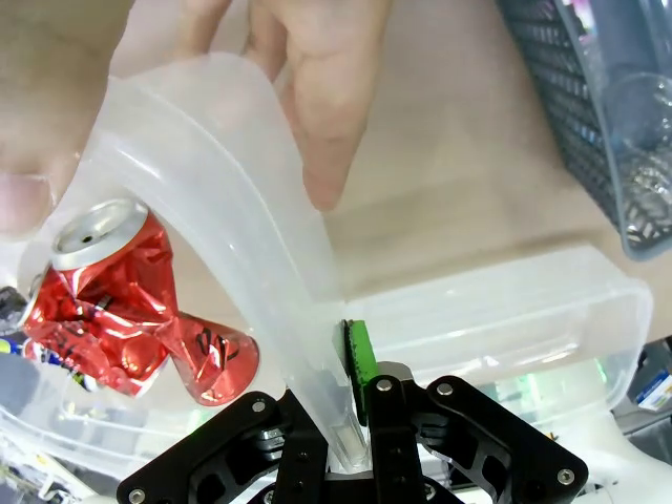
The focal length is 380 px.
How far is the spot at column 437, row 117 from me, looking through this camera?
Approximately 0.288 m.

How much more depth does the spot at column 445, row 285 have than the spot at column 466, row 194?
0.051 m more distance.

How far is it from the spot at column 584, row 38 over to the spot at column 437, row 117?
Close to 0.152 m.

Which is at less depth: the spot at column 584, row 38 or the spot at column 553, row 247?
The spot at column 584, row 38, it seems.

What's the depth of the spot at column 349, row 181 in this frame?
Its depth is about 0.327 m.

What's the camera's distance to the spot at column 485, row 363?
It's about 0.443 m away.

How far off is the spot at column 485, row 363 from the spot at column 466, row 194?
My estimate is 0.233 m.

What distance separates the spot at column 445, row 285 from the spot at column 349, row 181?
Around 0.144 m, point to point.

